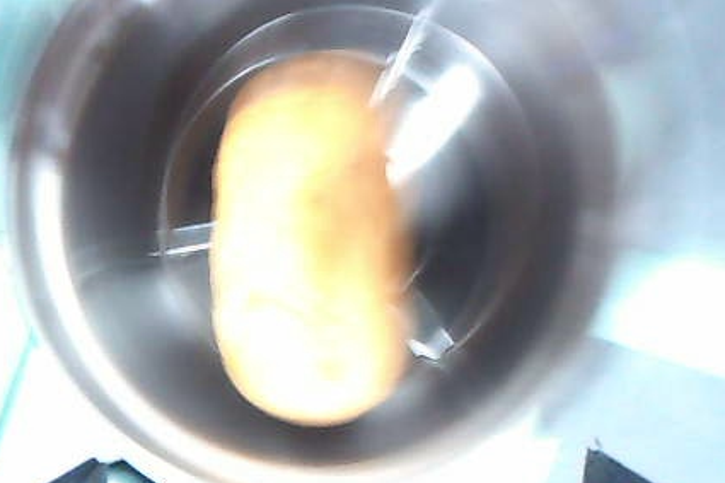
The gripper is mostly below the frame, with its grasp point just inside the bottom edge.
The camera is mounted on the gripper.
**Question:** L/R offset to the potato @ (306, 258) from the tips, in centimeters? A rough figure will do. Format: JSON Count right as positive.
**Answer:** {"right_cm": -1}

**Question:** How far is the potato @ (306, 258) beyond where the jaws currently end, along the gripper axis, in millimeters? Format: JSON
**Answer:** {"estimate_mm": 73}

